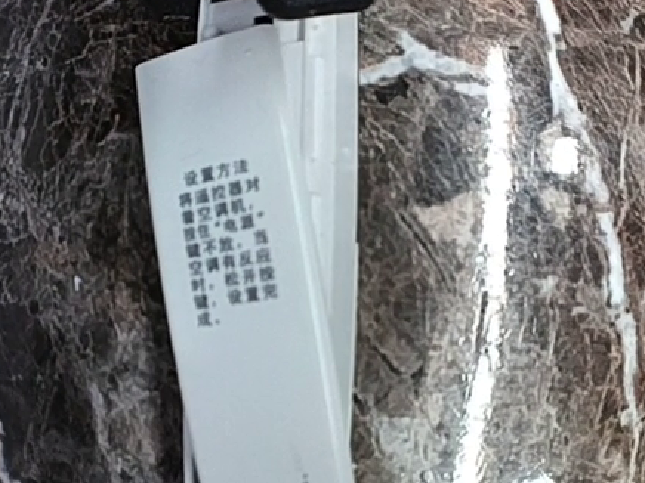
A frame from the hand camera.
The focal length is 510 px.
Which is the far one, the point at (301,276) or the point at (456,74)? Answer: the point at (456,74)
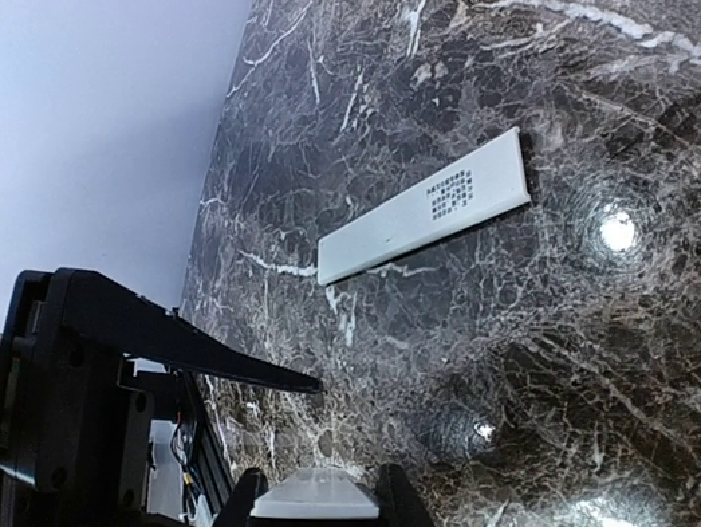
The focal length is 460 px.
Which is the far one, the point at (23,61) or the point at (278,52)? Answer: the point at (23,61)
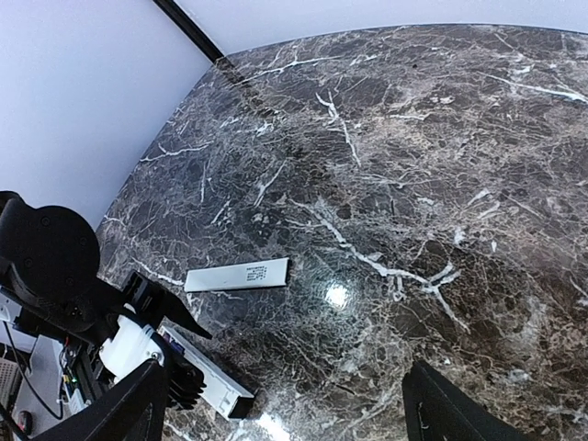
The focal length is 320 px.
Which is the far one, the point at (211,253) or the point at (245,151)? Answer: the point at (245,151)
